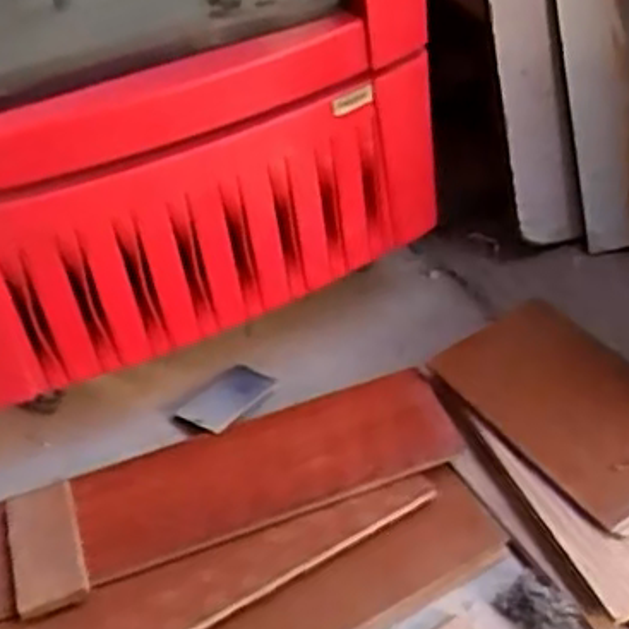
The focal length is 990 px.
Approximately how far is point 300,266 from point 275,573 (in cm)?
31.2

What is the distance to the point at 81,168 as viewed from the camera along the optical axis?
91.3 centimetres

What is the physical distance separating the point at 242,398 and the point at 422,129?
36.2 centimetres

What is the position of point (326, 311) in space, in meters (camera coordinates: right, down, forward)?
(0.016, -0.005, 1.260)

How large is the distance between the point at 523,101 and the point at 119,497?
25.78 inches

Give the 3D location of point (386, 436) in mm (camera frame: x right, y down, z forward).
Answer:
(75, 126, 1033)

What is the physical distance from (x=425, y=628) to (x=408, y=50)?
560mm

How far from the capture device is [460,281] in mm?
1260

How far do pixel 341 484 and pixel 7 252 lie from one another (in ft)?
1.281

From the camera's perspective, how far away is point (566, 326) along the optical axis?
1.089m

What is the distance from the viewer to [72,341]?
1.003 metres

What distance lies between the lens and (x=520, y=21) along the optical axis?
114.8 cm

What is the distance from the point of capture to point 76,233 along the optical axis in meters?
0.942

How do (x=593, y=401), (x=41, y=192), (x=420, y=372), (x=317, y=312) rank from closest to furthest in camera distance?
(x=41, y=192)
(x=593, y=401)
(x=420, y=372)
(x=317, y=312)

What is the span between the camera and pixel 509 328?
1113 mm

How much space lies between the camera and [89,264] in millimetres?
965

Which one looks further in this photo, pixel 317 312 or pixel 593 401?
pixel 317 312

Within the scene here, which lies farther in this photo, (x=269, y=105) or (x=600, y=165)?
(x=600, y=165)

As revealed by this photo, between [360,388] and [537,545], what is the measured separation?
0.912 ft

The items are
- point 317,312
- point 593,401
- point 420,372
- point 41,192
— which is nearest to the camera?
point 41,192

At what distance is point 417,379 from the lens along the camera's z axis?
3.620 ft

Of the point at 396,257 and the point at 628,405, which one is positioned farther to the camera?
the point at 396,257

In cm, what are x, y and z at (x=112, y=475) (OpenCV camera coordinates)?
(-21.0, 16.7, 106.7)
